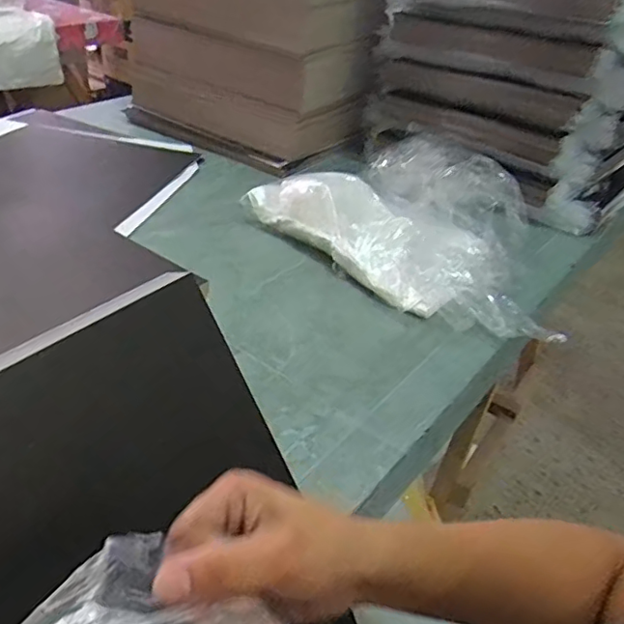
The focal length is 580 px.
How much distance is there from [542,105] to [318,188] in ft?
1.43

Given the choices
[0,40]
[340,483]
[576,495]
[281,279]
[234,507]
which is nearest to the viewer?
[234,507]

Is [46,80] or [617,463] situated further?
[46,80]

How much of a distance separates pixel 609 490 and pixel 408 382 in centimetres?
159.5

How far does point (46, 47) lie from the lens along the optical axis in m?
2.18

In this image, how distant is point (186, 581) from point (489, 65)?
1.03 meters

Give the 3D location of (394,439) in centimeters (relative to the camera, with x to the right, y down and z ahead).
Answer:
(9.3, 14.5, 65.5)

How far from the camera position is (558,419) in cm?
196.0

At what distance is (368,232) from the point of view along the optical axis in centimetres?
89.2

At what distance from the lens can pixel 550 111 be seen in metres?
1.02

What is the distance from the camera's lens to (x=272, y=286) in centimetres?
83.1

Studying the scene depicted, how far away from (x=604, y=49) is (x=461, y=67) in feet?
0.84

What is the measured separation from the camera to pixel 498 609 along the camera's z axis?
0.35m

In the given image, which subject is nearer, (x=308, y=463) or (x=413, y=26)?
(x=308, y=463)

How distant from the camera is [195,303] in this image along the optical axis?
456 mm

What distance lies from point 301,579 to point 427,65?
3.481 ft

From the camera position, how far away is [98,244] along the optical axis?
841mm

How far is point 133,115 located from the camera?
4.676 feet

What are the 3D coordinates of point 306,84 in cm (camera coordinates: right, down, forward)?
(-1.1, -45.0, 114.5)

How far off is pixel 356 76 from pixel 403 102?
12.6cm

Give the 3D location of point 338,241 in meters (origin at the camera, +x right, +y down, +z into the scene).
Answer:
(0.042, -0.111, 0.906)

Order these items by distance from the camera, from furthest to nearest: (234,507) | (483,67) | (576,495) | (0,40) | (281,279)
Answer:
1. (0,40)
2. (576,495)
3. (483,67)
4. (281,279)
5. (234,507)

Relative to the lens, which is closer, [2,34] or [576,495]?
[576,495]
